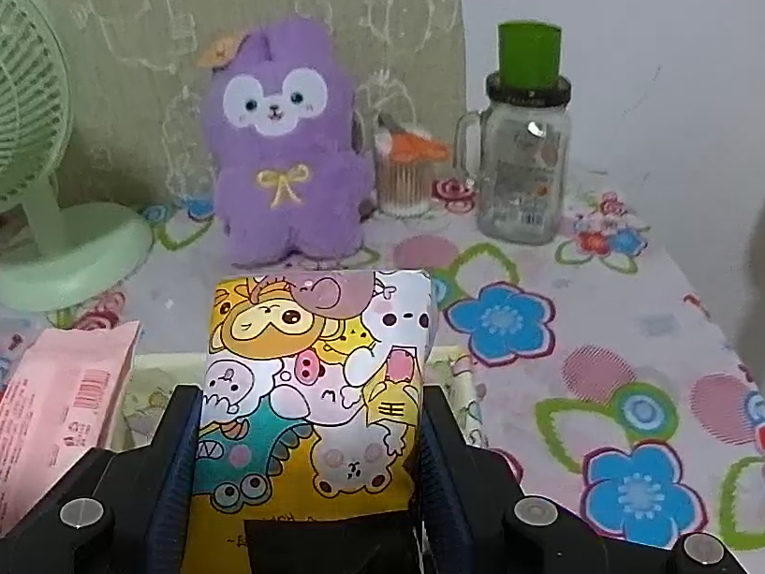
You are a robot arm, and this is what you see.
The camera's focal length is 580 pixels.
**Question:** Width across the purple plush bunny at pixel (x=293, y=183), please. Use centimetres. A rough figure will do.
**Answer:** Just about 12 cm.

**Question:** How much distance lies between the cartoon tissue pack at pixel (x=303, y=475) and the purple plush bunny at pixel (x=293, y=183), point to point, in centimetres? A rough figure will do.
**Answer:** The distance is about 39 cm.

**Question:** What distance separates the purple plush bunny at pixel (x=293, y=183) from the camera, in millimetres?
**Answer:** 479 mm.

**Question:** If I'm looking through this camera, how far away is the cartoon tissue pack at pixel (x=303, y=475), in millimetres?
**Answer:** Somewhere near 99 mm.

